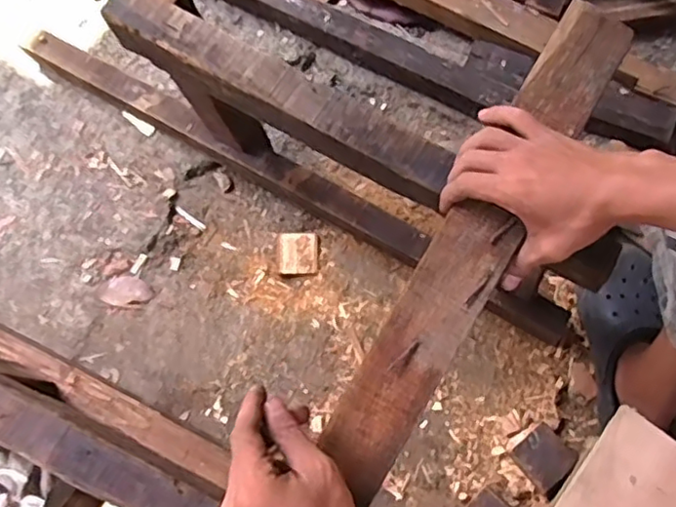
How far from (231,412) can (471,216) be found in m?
0.499

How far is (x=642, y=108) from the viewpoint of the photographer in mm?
838

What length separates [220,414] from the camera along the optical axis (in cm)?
86.3

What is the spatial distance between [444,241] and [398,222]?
13.89 inches

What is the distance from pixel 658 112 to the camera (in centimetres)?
83.7

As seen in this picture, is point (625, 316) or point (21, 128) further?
point (21, 128)

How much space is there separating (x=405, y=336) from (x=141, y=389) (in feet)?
1.764

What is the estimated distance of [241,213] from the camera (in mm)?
981

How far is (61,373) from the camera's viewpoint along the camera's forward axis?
2.789 feet

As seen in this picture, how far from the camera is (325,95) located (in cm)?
61.6

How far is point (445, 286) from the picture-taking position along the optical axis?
489mm

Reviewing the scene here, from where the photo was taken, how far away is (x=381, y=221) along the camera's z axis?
2.801 ft

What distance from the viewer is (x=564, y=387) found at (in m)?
0.791

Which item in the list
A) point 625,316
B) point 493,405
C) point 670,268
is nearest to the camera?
point 670,268

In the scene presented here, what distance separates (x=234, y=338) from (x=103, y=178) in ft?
1.018

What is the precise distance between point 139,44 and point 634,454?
0.620 m

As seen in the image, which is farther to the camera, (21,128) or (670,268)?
(21,128)

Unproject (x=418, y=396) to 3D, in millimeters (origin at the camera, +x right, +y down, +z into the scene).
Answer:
(64, 111, 476)

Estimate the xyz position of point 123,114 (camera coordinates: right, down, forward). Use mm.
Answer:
(-306, -202, 1026)

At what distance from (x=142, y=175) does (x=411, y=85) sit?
1.363ft

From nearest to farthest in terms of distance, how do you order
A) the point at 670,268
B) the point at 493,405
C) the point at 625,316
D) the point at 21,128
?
the point at 670,268 → the point at 625,316 → the point at 493,405 → the point at 21,128

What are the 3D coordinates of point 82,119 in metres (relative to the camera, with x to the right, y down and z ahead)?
(-0.366, -0.194, 1.037)
